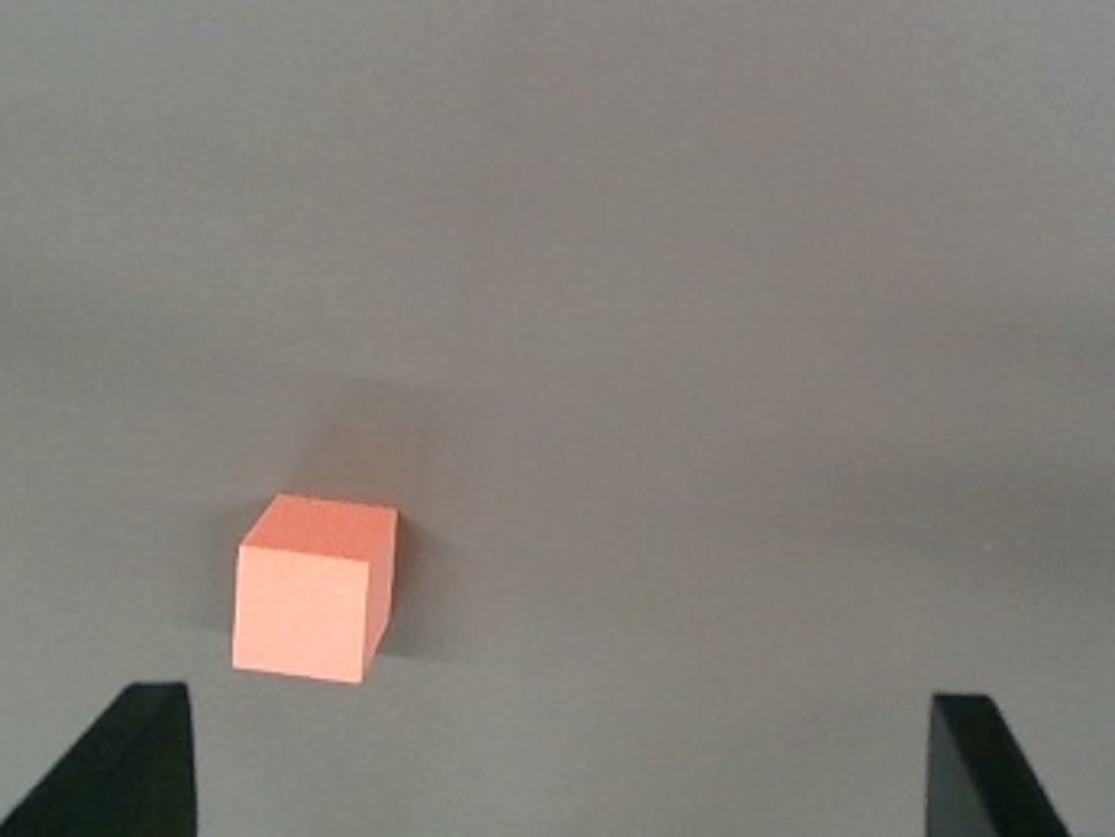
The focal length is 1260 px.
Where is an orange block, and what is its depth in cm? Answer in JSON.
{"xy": [311, 560], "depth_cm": 56.5}
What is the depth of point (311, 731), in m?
0.652
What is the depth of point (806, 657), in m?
0.636
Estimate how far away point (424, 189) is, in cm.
58.1
